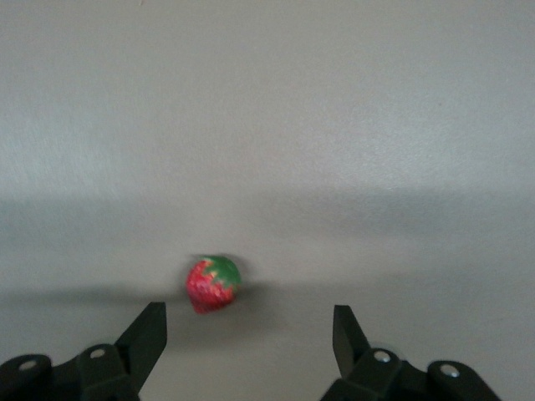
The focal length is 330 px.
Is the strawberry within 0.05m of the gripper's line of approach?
yes

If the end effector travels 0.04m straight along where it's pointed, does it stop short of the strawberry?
no

